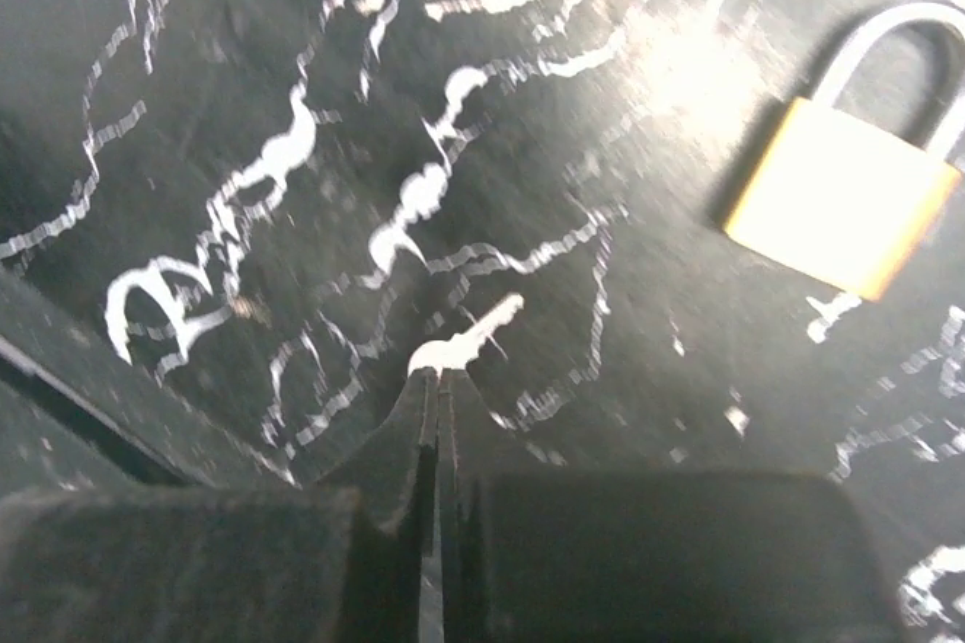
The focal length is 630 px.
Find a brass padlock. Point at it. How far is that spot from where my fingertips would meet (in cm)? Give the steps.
Where the fingertips would meet: pixel (415, 375), depth: about 14.9 cm
Brass padlock: pixel (844, 195), depth: about 12.8 cm
Forward = object depth - fingertip depth = 12.8 - 14.9 = -2.1 cm
Right of the fingertips: about 8.9 cm
Down from the fingertips: about -3.9 cm
Total distance = sqrt(forward^2 + right^2 + down^2) = sqrt((-2.1)^2 + 8.9^2 + (-3.9)^2) = 9.9 cm
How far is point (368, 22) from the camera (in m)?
0.141
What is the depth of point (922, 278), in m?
0.143
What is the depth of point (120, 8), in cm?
14.6
